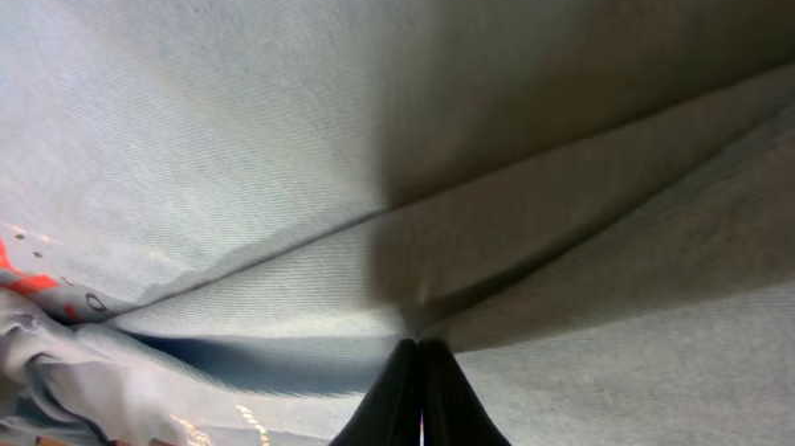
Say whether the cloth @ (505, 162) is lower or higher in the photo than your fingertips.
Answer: higher
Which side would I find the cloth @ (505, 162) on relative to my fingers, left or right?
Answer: right
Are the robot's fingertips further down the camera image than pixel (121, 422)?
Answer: no
